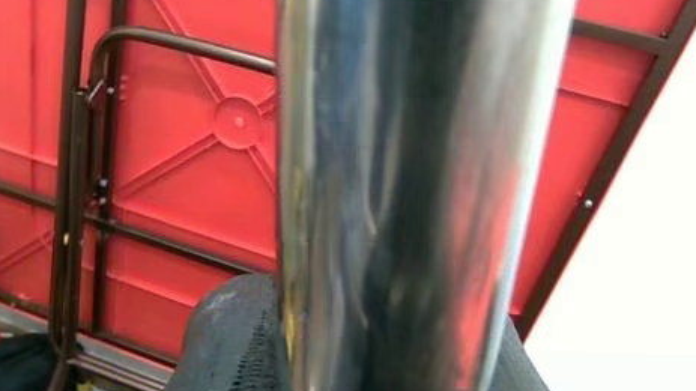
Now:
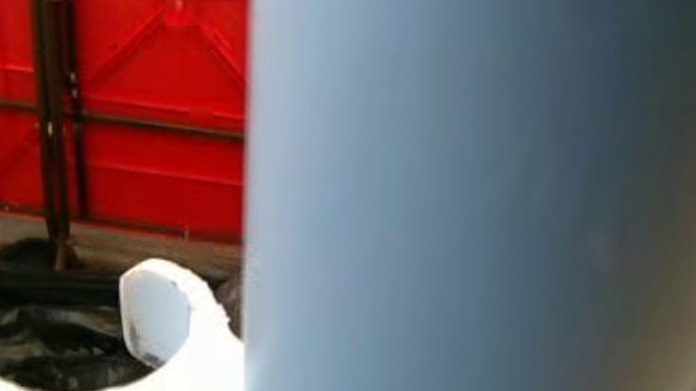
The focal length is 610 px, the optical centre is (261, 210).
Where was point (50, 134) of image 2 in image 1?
[65, 241]
